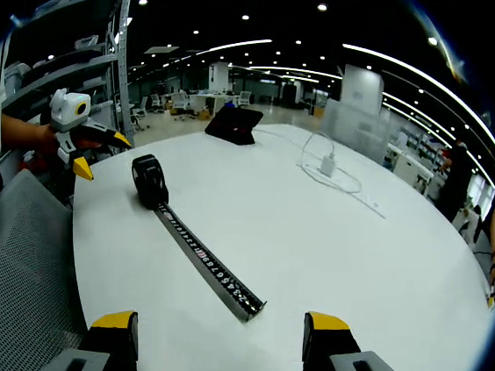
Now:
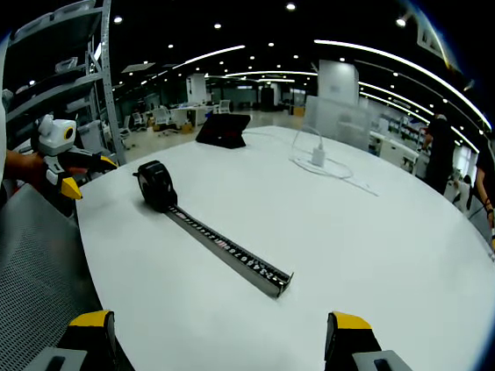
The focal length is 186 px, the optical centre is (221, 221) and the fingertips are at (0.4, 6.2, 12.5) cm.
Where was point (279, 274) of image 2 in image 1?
[252, 298]
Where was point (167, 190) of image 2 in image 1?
[158, 187]
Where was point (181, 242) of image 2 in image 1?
[164, 245]
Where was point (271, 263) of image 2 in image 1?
[246, 285]
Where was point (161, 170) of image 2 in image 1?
[153, 166]
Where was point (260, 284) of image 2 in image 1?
[231, 305]
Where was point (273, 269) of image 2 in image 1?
[247, 292]
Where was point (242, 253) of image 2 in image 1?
[220, 268]
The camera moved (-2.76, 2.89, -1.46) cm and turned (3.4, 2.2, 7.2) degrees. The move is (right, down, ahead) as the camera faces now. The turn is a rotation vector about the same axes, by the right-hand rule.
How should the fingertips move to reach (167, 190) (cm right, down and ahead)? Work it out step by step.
Match in image 1: (158, 187)
Lens distortion: small
With the camera's turn undone = (158, 187) rotated by (-3.4, -2.2, -7.2) degrees = (147, 207)
Shift in x = 147 - 167 = -20 px
Pixels from centre = 147 - 221 = -74 px
Depth = (focal length · move right - pixels from centre · move ahead) / shift = (186 · (-2.76) - (-74) · (-1.46)) / (-20) = (-513.36 - 108.04) / (-20) = -621.4 / (-20) = 31.1 cm
Right of the camera ≈ -9.4 cm
Down from the camera ≈ -5.4 cm
From the fingertips = (right, down, depth) - fingertips = (-9.4, -5.4, 31.1) - (0.4, 6.2, 12.5) = (-9.8, -11.6, 18.6) cm
Would the fingertips close on that exact spot? no
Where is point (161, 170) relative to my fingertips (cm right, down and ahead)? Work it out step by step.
Match in image 1: (153, 166)
Lens distortion: small
With the camera's turn undone = (153, 166) rotated by (-3.4, -2.2, -7.2) degrees = (140, 186)
Shift in x = 140 - 161 = -21 px
Pixels from centre = 140 - 221 = -81 px
Depth = (focal length · move right - pixels from centre · move ahead) / shift = (186 · (-2.76) - (-81) · (-1.46)) / (-21) = (-513.36 - 118.26) / (-21) = -631.62 / (-21) = 30.1 cm
Right of the camera ≈ -10.4 cm
Down from the camera ≈ -8.9 cm
From the fingertips = (right, down, depth) - fingertips = (-10.4, -8.9, 30.1) - (0.4, 6.2, 12.5) = (-10.8, -15.1, 17.6) cm
Would the fingertips close on that exact spot? no
